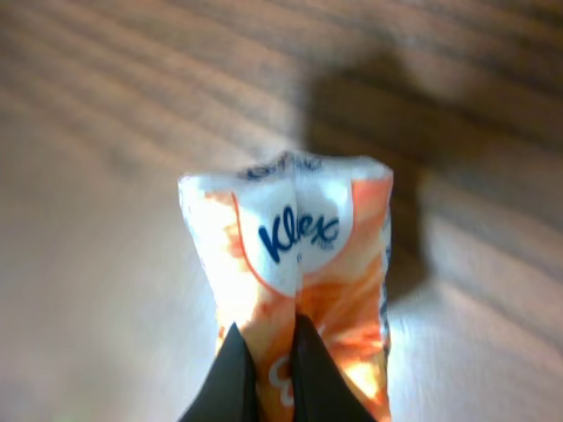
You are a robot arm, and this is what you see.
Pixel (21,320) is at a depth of 24.8 cm.
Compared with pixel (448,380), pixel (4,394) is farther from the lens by 17.1 cm.
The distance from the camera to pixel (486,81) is 10.1 cm.
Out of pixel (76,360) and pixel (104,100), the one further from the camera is pixel (76,360).
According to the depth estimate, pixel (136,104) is 14.9 cm from the camera.
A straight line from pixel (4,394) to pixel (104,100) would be 29.8 cm long.
